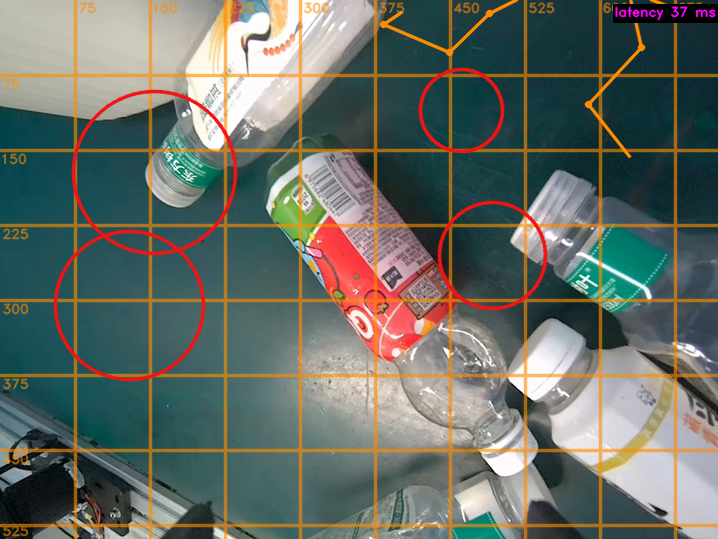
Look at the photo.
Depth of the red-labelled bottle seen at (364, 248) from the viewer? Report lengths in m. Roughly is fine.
0.20

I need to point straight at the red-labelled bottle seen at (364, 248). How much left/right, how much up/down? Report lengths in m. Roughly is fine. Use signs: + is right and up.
[+0.00, +0.03]

